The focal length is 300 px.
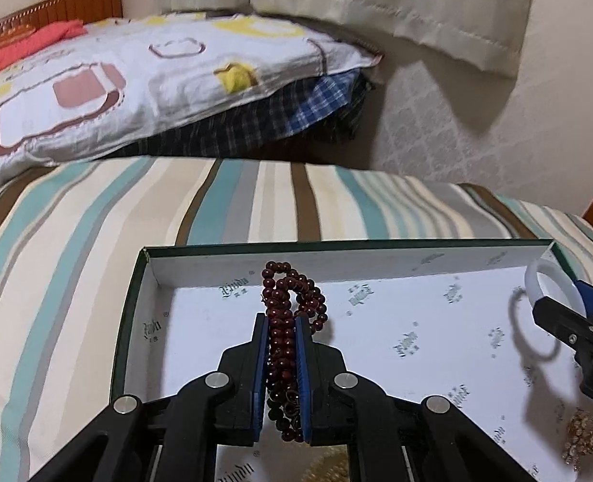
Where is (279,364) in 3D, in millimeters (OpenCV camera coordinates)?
(-6, 47, 106)

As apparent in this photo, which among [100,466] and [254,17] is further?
[254,17]

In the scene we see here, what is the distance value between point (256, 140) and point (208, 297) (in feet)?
1.707

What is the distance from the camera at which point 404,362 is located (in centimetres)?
15.1

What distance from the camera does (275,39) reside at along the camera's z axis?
0.577 metres

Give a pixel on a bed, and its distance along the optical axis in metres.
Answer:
(115, 85), 0.381 metres

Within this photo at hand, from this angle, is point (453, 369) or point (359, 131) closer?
point (453, 369)

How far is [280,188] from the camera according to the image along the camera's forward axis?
255mm

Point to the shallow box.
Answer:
(148, 315)

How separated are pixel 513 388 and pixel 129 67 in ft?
2.227

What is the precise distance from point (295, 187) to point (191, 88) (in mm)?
329

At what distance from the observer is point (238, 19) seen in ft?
2.314

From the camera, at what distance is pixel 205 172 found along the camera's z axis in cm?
27.6

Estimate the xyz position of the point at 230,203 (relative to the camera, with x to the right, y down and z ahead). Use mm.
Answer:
(-52, -29, 228)

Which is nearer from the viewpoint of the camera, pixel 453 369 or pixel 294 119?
pixel 453 369

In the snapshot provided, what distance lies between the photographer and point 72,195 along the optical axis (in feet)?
0.716

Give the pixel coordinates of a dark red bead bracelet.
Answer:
(290, 296)

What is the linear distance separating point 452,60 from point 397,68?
16.8 centimetres

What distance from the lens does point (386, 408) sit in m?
0.065

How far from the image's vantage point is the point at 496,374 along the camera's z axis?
0.147m
